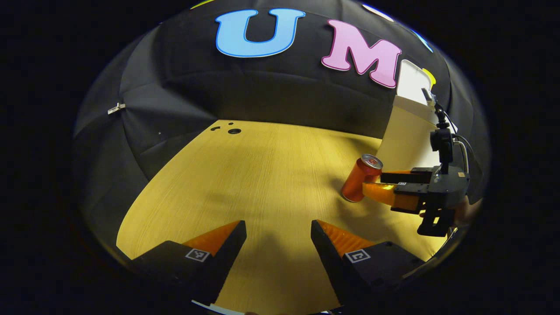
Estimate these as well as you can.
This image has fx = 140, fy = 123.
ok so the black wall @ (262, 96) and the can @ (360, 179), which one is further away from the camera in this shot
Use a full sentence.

Ranking the black wall @ (262, 96) and the can @ (360, 179) by depth, the farther comes out as the black wall.

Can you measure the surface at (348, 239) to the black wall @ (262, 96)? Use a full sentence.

The actual distance between the surface at (348, 239) and the black wall @ (262, 96) is close to 21.6 inches.

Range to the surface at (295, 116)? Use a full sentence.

In camera coordinates, the surface at (295, 116) has a depth of 22.0 inches.

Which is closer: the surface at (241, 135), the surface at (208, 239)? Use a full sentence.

In this photo, of the surface at (241, 135) and the surface at (208, 239), the one closer to the camera is the surface at (208, 239).

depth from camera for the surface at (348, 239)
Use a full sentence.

The surface at (348, 239) lies at roughly 3.6 inches from the camera.

